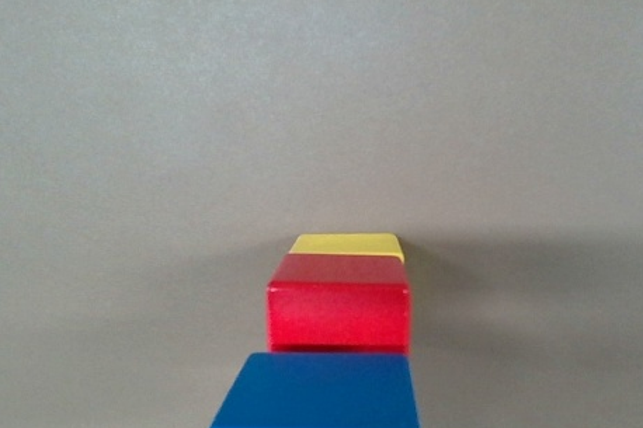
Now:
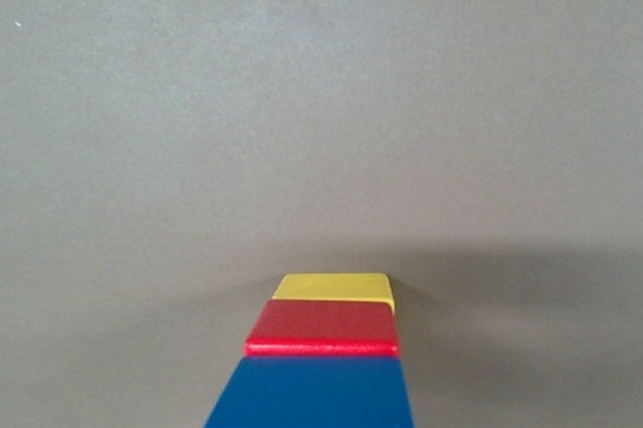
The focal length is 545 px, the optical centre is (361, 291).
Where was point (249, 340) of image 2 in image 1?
[271, 284]
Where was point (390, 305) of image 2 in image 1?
[401, 259]
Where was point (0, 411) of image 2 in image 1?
[30, 367]
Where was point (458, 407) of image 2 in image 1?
[463, 363]
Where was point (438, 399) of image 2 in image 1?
[445, 355]
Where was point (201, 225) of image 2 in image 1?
[219, 187]
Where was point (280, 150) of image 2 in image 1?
[294, 115]
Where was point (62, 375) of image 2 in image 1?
[88, 332]
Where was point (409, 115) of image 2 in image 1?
[417, 81]
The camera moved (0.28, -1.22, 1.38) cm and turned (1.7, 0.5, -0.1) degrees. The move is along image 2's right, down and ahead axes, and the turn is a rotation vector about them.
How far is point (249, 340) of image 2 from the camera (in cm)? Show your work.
Match in image 1: (271, 284)
Lens distortion: small
Corrected for the turn = (271, 284) rotated by (-1.7, -0.5, 0.1) degrees = (266, 300)
Disparity in y = 300 − 340 = -40 px
Pixels from centre = 300 − 291 = 9 px
Depth = (focal length × move down − pixels from centre × move ahead) / disparity = (545 × (-1.22) − 9 × 1.38) / (-40) = (-664.9 − 12.42) / (-40) = -677.32 / (-40) = 16.9 cm
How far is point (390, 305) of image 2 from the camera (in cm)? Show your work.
Match in image 1: (401, 259)
Lens distortion: small
Corrected for the turn = (401, 259) rotated by (-1.7, -0.5, 0.1) degrees = (396, 275)
Disparity in y = 275 − 305 = -30 px
Pixels from centre = 275 − 291 = -16 px
Depth = (focal length × move down − pixels from centre × move ahead) / disparity = (545 × (-1.22) − (-16) × 1.38) / (-30) = (-664.9 − (-22.08)) / (-30) = -642.82 / (-30) = 21.4 cm
